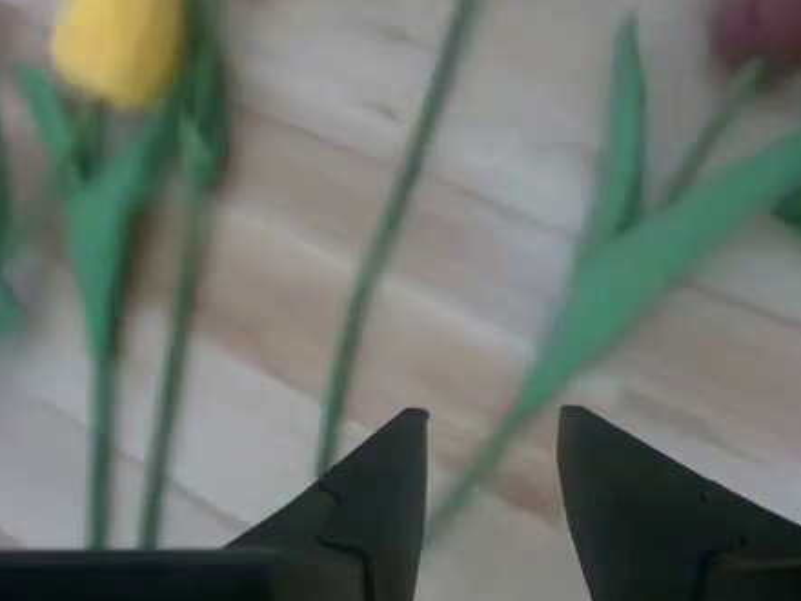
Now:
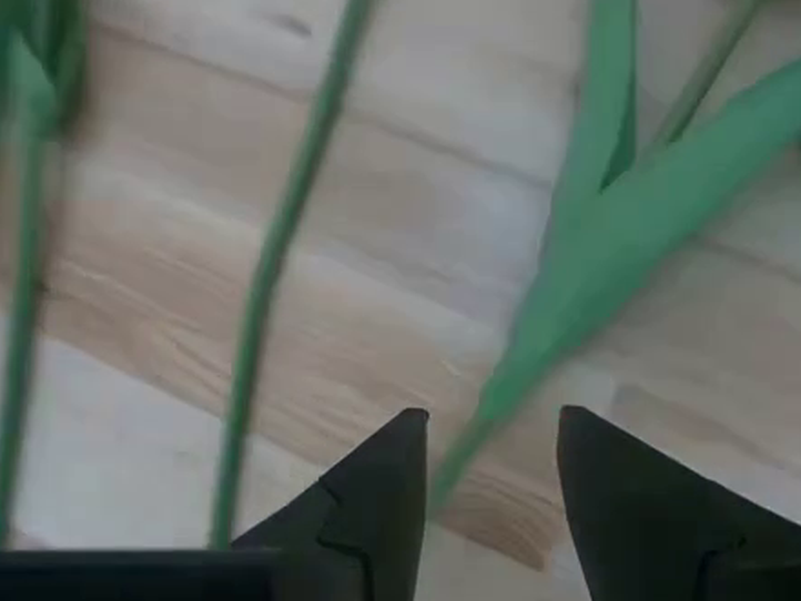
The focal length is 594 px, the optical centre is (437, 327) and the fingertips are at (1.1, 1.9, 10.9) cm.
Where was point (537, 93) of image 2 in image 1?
[567, 166]
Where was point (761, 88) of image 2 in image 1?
[735, 169]
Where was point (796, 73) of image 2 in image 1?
[760, 160]
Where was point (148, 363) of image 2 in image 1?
[272, 360]
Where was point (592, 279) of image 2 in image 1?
[602, 307]
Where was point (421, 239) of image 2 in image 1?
[476, 273]
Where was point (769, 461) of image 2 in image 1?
[739, 452]
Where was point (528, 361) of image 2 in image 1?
[554, 368]
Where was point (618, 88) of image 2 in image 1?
[626, 163]
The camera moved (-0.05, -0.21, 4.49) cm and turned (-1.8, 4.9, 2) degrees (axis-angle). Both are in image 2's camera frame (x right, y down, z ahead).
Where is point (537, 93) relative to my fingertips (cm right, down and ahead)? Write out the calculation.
Match in image 1: (567, 166)
Lens distortion: small
Without the rotation = (567, 166) rotated by (1.8, -4.9, -2) degrees = (510, 145)
Disparity in y = 145 − 93 = 52 px
Pixels from centre = 145 − 327 = -182 px
Depth = (focal length × move down − pixels from centre × move ahead) ÷ disparity = (594 × (-0.21) − (-182) × 4.49) ÷ 52 = (-124.74 − (-817.18)) ÷ 52 = 692.44 ÷ 52 = 13.3 cm
Right of the camera = (x − centre x) × depth ÷ focal length = (537 − 437) × 13.3 ÷ 594 = 2.2 cm
Down from the camera = (y − centre y) × depth ÷ focal length = (93 − 327) × 13.3 ÷ 594 = -5.2 cm
Offset = (right, down, depth) − fingertips = (2.2, -5.2, 13.3) − (1.1, 1.9, 10.9) = (1.1, -7.1, 2.4) cm
If I closed now, would that point be between the fingertips? no
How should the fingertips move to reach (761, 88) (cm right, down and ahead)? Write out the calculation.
Match in image 1: (735, 169)
Lens distortion: small
Without the rotation = (735, 169) rotated by (1.8, -4.9, -2) degrees = (670, 146)
Disparity in x = 670 − 761 = -91 px
Pixels from centre = 670 − 437 = 233 px
Depth = (focal length × move right − pixels from centre × move ahead) ÷ disparity = (594 × (-0.05) − 233 × 4.49) ÷ (-91) = (-29.7 − 1046.17) ÷ (-91) = -1075.87 ÷ (-91) = 11.8 cm
Right of the camera = (x − centre x) × depth ÷ focal length = (761 − 437) × 11.8 ÷ 594 = 6.4 cm
Down from the camera = (y − centre y) × depth ÷ focal length = (88 − 327) × 11.8 ÷ 594 = -4.7 cm
Offset = (right, down, depth) − fingertips = (6.4, -4.7, 11.8) − (1.1, 1.9, 10.9) = (5.3, -6.6, 0.9) cm
If I closed now, would that point be between the fingertips? no
